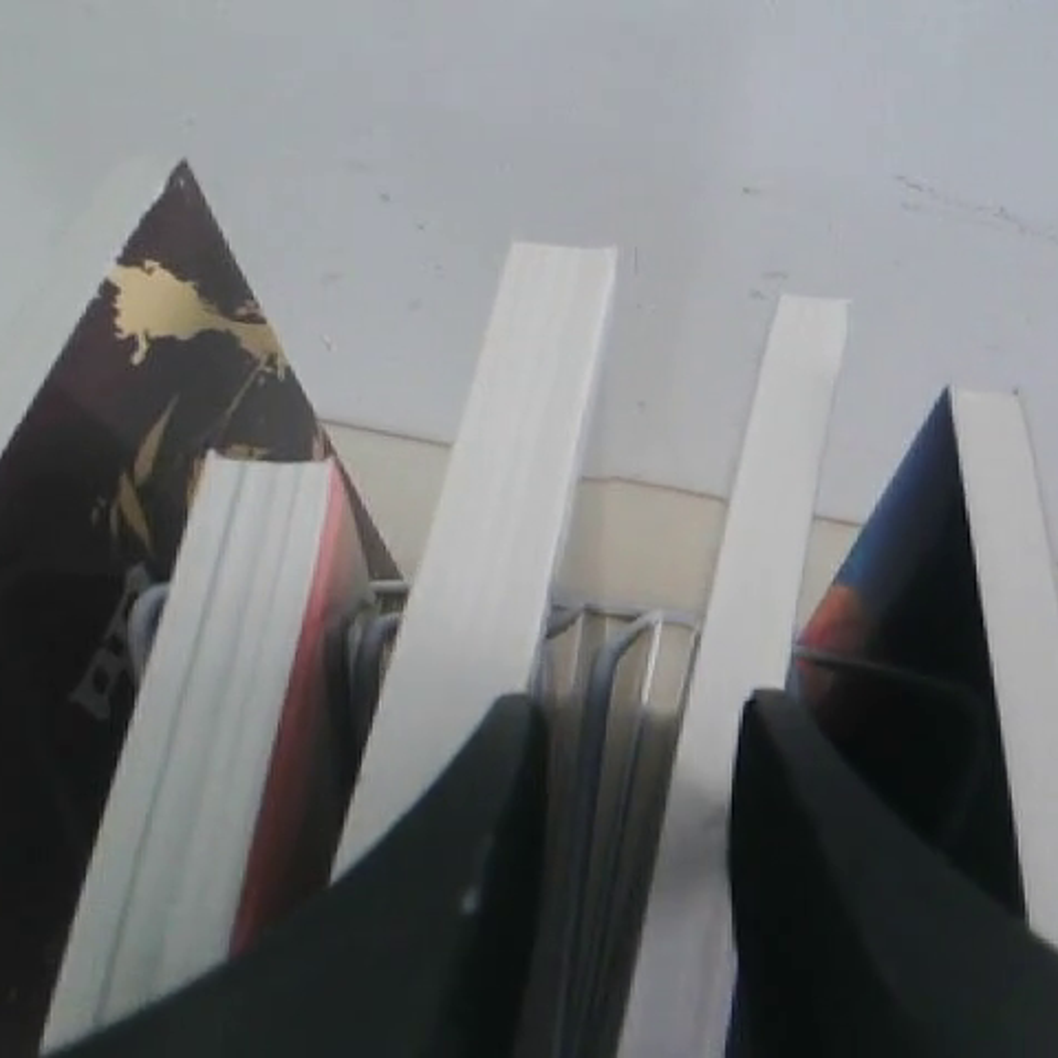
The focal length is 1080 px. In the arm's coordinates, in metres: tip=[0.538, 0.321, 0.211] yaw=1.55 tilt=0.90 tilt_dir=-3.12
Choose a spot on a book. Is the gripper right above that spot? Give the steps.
Book: at (142, 362)
Going straight down, the gripper lands at: (647, 799)
Offset right in the image ~ -0.087 m
Offset up in the image ~ 0.078 m
Image right, in the arm's axes = (cos(yaw), sin(yaw)) = (cos(1.55), sin(1.55)) = (0.021, 1.000)
Image up, in the arm's axes = (-sin(yaw), cos(yaw)) = (-1.000, 0.021)
Move = offset right * image right + offset up * image up = -0.087 * (0.021, 1.000) + 0.078 * (-1.000, 0.021) = (-0.080, -0.085) m
Goal = tip + move = (0.538, 0.321) + (-0.080, -0.085) = (0.458, 0.236) m
Distance to move = sqrt((-0.080)**2 + (-0.085)**2) = 0.117 m
Lined up (within 0.02 m)? 0.117 >= 0.02, so no
